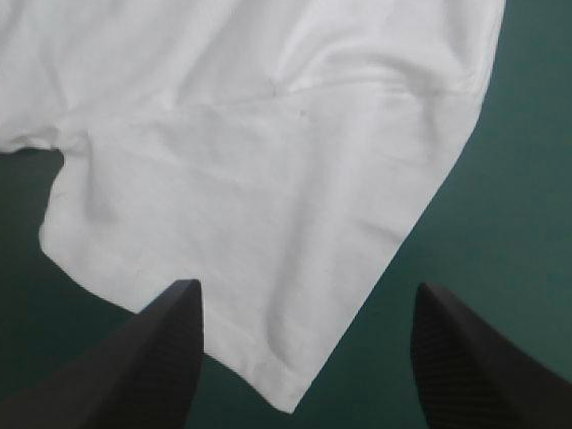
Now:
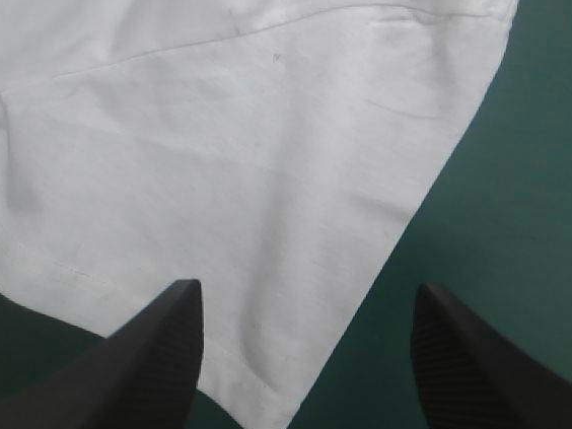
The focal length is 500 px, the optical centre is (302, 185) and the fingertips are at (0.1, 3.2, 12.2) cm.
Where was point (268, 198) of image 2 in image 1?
[292, 219]
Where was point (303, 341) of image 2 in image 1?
[315, 332]
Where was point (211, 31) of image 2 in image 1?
[254, 93]
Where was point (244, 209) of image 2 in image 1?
[272, 227]
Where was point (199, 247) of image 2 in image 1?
[235, 256]
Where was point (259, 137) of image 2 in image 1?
[287, 173]
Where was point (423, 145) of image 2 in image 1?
[414, 185]
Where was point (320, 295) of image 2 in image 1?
[330, 297]
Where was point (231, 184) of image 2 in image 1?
[263, 207]
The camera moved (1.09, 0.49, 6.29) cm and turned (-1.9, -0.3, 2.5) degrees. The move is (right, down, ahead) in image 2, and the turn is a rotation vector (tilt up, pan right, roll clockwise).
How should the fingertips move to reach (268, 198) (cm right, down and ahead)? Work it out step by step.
In image 1: (292, 219)
Lens distortion: small
Corrected for the turn = (292, 219) rotated by (1.9, 0.3, -2.5) degrees = (296, 203)
Disparity in x = 296 − 268 = 28 px
Pixels from centre = 296 − 302 = -6 px
Depth = (focal length × move right − pixels from centre × move ahead) / disparity = (500 × 1.09 − (-6) × 6.29) / 28 = (545 − (-37.74)) / 28 = 582.74 / 28 = 20.8 cm
Right of the camera = (x − centre x) × depth / focal length = (268 − 302) × 20.8 / 500 = -1.4 cm
Down from the camera = (y − centre y) × depth / focal length = (198 − 185) × 20.8 / 500 = 0.5 cm
From the fingertips = (right, down, depth) − fingertips = (-1.4, 0.5, 20.8) − (0.1, 3.2, 12.2) = (-1.5, -2.7, 8.6) cm
Would the fingertips close on that exact spot? no
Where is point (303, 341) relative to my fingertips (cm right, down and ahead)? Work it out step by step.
In image 1: (315, 332)
Lens distortion: small
Corrected for the turn = (315, 332) rotated by (1.9, 0.3, -2.5) degrees = (323, 313)
Disparity in y = 313 − 341 = -28 px
Pixels from centre = 313 − 185 = 128 px
Depth = (focal length × move down − pixels from centre × move ahead) / disparity = (500 × 0.49 − 128 × 6.29) / (-28) = (245 − 805.12) / (-28) = -560.12 / (-28) = 20.0 cm
Right of the camera = (x − centre x) × depth / focal length = (303 − 302) × 20.0 / 500 = 0.0 cm
Down from the camera = (y − centre y) × depth / focal length = (341 − 185) × 20.0 / 500 = 6.2 cm
From the fingertips = (right, down, depth) − fingertips = (0.0, 6.2, 20.0) − (0.1, 3.2, 12.2) = (-0.1, 3.0, 7.8) cm
Would the fingertips close on that exact spot? no
